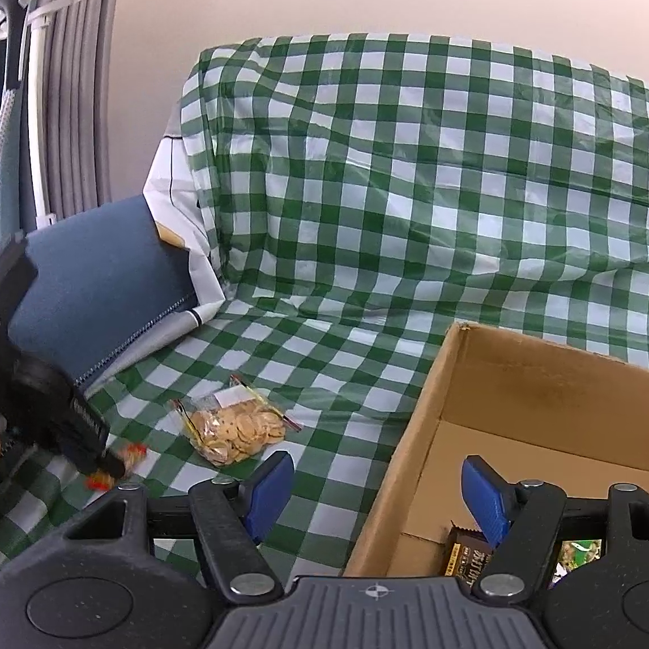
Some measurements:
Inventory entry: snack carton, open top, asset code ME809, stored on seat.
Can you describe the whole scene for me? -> A sofa or similar seat is draped with a green and white checked cover, with a blue cushion-like surface at the left. A clear bag of round, tan snacks and a small red and yellow packet lie on the cover, and an open cardboard box at the right holds a few packaged items. Dark gripper parts with blue pads are visible in the foreground.
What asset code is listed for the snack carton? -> ME809
How wide is the cookie bag at (235, 427) where the fingers would close on it? Answer in a sentence. -> The real width of the cookie bag at (235, 427) is roughly 2.5 in.
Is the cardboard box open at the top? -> Yes, the top of the box is open.
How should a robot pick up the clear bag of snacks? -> Grip it gently, ideally by a loose edge of the plastic, so the snacks inside don't get crushed.
